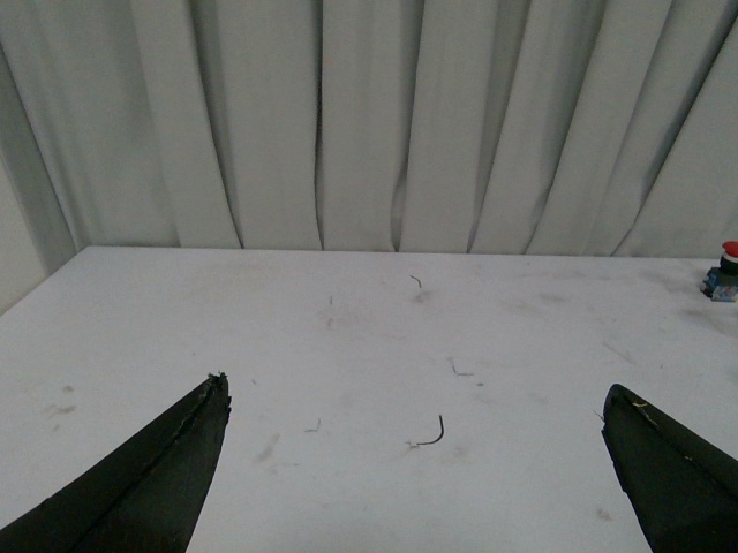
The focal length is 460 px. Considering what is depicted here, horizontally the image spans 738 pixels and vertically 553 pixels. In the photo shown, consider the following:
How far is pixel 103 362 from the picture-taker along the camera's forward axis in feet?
1.58

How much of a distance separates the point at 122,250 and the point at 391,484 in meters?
0.55

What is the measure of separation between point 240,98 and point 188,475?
55.8 cm

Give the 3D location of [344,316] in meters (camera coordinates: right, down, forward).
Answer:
(-0.030, 0.040, 0.564)

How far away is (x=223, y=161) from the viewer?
61.7 cm

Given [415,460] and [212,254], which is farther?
[212,254]

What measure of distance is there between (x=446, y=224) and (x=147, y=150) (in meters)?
0.42

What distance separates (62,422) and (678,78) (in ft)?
2.51

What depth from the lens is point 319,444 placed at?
0.40 metres

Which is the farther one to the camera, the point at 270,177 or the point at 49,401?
the point at 270,177

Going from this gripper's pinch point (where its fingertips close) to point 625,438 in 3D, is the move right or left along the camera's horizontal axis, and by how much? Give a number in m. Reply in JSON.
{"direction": "right", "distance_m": 0.043}

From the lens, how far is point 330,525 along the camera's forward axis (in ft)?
1.10

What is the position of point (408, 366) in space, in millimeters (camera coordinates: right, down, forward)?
(42, 89, 489)

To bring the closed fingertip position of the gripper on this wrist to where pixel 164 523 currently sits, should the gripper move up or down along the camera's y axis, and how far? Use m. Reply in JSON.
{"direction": "down", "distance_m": 0.018}

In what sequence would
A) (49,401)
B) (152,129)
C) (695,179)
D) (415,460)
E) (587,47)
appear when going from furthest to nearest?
(695,179), (152,129), (587,47), (49,401), (415,460)

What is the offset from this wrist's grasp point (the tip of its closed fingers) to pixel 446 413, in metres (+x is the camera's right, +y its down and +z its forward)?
(0.065, 0.101, 0.332)

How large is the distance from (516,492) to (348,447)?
0.14 m

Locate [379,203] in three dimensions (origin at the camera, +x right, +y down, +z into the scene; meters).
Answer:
(0.016, -0.113, 0.654)

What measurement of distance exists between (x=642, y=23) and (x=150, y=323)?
658mm

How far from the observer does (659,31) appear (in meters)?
0.51

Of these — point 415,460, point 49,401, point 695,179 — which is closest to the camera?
point 415,460

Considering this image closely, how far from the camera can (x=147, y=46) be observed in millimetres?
517

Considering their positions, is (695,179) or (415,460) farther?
(695,179)

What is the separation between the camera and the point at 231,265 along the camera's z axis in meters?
0.66

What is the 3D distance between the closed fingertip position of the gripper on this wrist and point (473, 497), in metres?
0.30

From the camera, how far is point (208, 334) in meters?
0.53

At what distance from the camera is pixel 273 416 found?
0.42 m
